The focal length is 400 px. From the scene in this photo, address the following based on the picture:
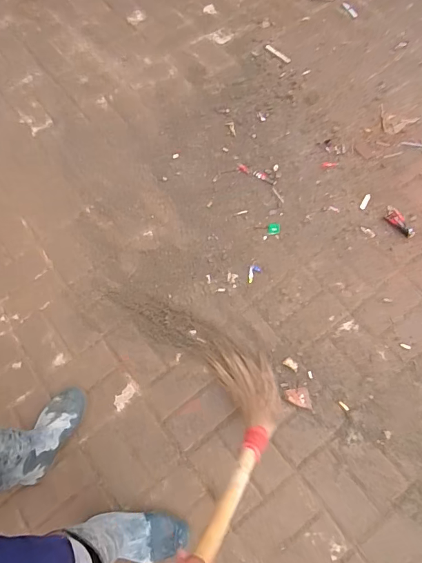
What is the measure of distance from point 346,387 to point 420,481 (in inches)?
11.51

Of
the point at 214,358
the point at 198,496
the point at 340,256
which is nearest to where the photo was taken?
the point at 198,496

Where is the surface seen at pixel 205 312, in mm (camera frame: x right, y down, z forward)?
(-18, 95, 1249)

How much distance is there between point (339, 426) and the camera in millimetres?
1118

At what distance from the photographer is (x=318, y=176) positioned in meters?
1.459

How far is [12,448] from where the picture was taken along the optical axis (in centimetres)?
90.0

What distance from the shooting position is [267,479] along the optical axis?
1065 millimetres

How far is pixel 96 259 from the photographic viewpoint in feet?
4.465

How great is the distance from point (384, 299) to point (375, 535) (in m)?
0.653

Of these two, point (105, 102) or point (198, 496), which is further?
point (105, 102)

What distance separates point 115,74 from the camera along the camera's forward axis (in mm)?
1703

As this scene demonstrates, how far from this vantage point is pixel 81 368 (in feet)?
4.000

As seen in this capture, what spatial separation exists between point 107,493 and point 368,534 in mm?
682

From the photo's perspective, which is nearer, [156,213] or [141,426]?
[141,426]

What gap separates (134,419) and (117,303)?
1.179 feet

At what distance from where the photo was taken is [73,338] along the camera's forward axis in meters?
1.249

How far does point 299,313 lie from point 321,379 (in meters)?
0.211

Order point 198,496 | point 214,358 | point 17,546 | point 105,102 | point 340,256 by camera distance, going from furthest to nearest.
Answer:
point 105,102 → point 340,256 → point 214,358 → point 198,496 → point 17,546

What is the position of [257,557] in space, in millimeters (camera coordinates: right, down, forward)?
(115, 682, 994)

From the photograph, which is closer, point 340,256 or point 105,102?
point 340,256

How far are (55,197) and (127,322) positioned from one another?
1.857ft

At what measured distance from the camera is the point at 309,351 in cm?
120.6

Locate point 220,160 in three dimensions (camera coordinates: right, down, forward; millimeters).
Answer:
(37, -453, 1507)
